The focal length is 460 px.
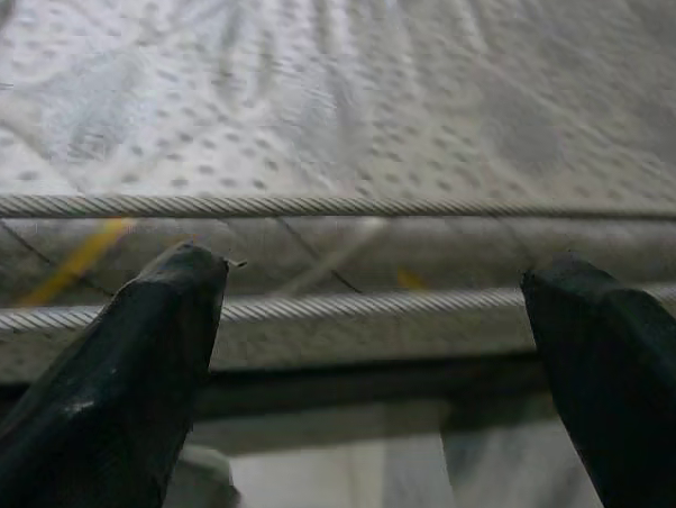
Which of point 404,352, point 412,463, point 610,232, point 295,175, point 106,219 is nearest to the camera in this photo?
point 106,219

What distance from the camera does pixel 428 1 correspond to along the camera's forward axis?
430 millimetres

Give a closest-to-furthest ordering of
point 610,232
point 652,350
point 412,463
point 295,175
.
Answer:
point 652,350 → point 295,175 → point 610,232 → point 412,463

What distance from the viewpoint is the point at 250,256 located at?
281 mm

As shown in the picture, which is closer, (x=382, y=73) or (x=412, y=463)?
(x=382, y=73)

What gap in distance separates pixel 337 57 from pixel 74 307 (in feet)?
0.862

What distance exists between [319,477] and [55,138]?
510 millimetres

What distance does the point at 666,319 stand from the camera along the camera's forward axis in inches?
2.66

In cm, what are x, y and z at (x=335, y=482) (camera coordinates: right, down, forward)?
(-0.3, 30.2, 60.3)

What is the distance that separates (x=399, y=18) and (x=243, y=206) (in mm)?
254

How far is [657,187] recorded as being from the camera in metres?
0.359

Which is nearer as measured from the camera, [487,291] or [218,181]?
[218,181]

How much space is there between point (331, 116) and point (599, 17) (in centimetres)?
35.7

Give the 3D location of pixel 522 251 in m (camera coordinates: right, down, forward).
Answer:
(0.131, -0.002, 0.321)

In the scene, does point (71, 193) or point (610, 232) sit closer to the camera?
point (71, 193)

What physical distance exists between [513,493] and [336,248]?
0.545 m

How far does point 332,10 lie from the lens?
1.292 feet

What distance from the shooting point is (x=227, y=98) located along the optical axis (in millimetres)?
318

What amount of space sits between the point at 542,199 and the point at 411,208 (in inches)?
4.13

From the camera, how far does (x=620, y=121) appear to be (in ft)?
1.288

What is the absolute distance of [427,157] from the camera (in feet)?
1.059

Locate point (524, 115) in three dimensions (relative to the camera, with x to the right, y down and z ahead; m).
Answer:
(0.153, -0.113, 0.370)

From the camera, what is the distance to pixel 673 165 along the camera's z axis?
1.232 feet
